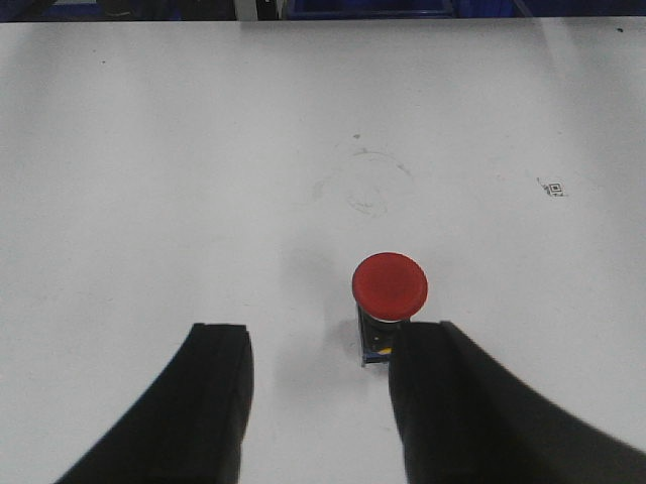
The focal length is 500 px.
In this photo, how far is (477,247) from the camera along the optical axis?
0.35 m

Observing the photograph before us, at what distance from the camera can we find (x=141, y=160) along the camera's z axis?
400 mm

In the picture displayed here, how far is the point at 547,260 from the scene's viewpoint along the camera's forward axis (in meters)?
0.35

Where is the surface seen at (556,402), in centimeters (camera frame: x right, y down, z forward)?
(13.6, 10.3, 29.2)

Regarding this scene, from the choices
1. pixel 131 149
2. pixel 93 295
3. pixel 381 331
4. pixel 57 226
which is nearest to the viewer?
pixel 381 331

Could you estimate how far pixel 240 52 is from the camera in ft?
1.58

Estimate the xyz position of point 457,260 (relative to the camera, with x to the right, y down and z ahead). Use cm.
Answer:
(9.4, 2.4, 34.5)

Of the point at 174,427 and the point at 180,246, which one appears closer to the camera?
the point at 174,427

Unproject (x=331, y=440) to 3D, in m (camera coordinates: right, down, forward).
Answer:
(0.005, 0.120, 0.280)

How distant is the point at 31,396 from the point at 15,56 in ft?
1.14

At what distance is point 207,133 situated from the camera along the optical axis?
41.7 cm

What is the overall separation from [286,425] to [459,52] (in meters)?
0.37

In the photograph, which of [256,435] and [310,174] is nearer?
[256,435]

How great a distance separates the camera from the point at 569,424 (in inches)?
2.99

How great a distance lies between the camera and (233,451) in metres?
0.08

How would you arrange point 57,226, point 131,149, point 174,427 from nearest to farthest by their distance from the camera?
point 174,427 → point 57,226 → point 131,149

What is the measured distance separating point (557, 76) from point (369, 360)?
329mm

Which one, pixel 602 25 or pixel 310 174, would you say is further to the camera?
pixel 602 25

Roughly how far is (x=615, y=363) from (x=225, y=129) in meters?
0.33

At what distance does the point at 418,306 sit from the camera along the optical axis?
24.6 centimetres

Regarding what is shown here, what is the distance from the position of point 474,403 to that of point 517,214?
1.019 feet

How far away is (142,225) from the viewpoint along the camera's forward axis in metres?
0.36

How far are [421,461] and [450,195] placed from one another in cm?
31.0
